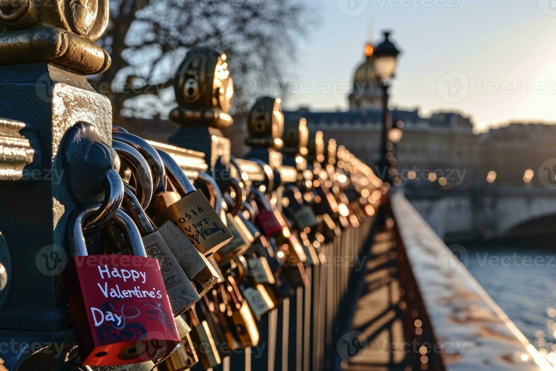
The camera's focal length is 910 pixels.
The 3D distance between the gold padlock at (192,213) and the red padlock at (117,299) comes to 7 cm.
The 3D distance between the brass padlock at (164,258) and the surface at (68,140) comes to 9 cm.
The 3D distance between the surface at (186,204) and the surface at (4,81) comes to 13 cm.
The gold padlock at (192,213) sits 56 cm from the camera.
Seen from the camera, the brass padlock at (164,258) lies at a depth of 54 cm.
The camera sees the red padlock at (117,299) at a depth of 52 cm.
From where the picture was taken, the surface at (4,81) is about 53 cm away.
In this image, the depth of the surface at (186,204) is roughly 56 cm.
